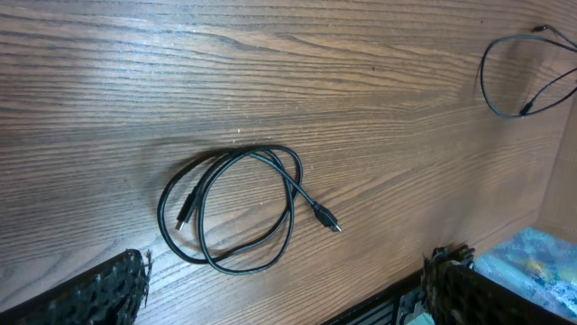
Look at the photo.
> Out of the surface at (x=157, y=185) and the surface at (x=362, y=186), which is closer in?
the surface at (x=157, y=185)
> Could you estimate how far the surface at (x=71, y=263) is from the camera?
21.9 centimetres
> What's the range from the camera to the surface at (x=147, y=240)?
24.6 centimetres
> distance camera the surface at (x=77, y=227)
21.5 centimetres
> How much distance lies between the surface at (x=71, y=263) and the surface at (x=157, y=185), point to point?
8.3 centimetres
